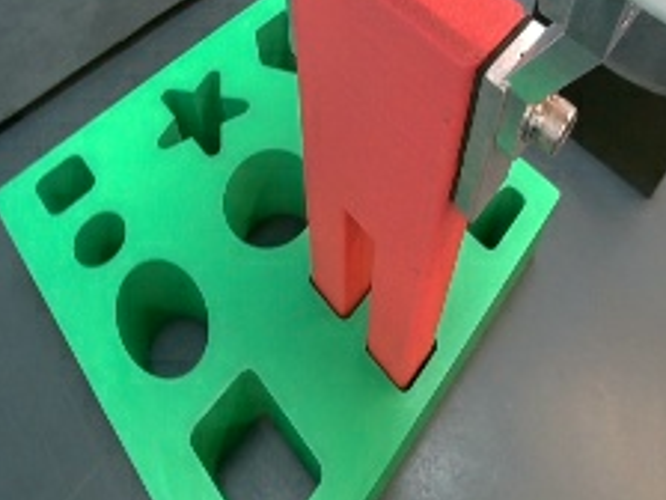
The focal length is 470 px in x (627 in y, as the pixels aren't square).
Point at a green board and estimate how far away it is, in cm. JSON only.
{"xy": [156, 215], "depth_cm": 24.9}
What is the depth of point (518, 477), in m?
0.241
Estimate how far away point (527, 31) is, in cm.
11.1
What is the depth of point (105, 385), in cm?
20.7
